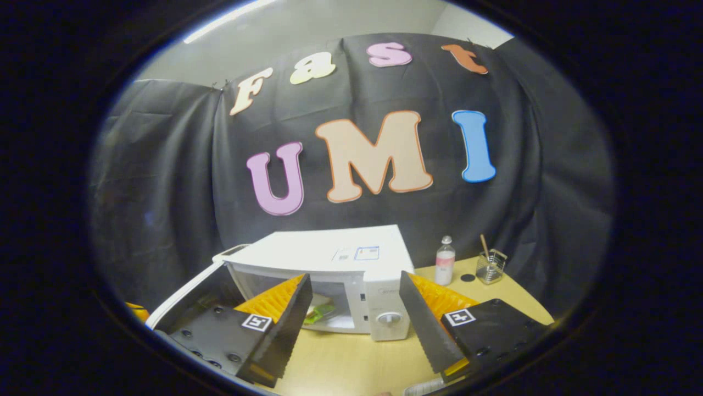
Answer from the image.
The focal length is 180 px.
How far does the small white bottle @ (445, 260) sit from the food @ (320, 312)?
That's roughly 15.1 inches.

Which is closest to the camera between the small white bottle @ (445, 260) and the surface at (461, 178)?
The small white bottle @ (445, 260), by the look of it.

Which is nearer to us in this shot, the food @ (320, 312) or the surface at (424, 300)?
The surface at (424, 300) is closer.

